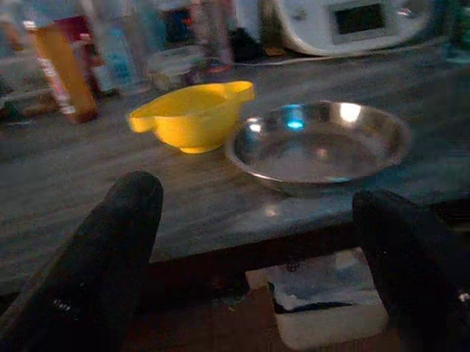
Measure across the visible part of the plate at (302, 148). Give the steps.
Physical size ≈ 14.9 cm
Opposite edges: (229, 157), (411, 136)
Apparent size = √((411 − 229)² + (157 − 136)²) = 183 px
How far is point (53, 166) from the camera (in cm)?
37.1
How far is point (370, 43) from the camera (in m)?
0.529
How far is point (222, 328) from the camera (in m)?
0.875
